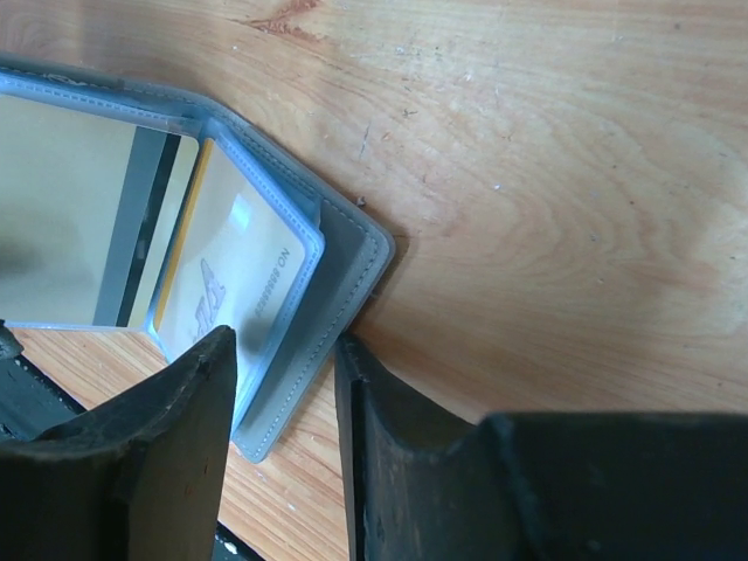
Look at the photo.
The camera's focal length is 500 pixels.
end effector tip to the cream credit card located at column 239, row 254 distance - 2.8 centimeters
